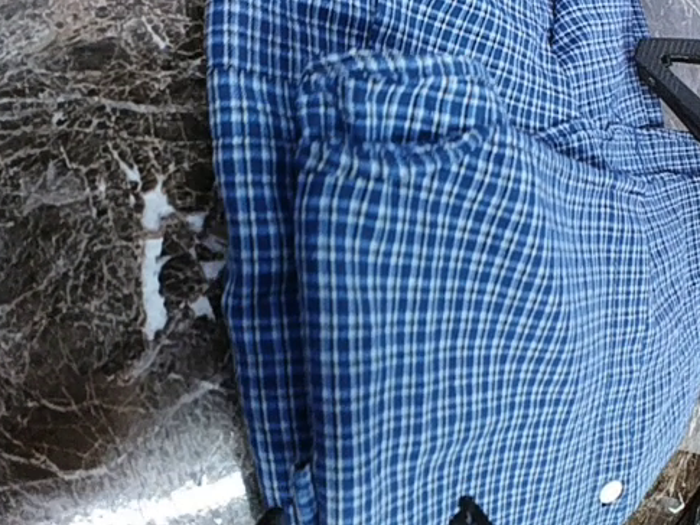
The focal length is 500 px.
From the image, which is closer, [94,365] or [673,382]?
[94,365]

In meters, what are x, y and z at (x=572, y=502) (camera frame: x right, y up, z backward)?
(0.100, -0.109, -0.190)

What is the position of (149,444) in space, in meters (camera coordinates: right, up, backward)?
(-0.054, -0.049, -0.120)

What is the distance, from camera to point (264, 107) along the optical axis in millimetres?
124

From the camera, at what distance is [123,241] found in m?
0.117

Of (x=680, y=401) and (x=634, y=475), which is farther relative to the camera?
(x=680, y=401)

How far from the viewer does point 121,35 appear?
4.44 inches

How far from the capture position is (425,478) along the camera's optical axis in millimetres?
141

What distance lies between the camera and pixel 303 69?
128 millimetres

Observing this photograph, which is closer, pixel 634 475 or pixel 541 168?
pixel 541 168

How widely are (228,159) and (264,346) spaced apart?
0.049 meters

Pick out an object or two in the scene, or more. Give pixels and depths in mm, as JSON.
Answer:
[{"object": "white button", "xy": [612, 492], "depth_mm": 209}]

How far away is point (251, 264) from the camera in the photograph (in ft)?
0.406

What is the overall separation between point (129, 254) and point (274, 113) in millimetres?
53

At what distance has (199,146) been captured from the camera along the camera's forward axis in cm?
12.7

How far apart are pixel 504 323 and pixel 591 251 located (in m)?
0.066

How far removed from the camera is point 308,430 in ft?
0.428
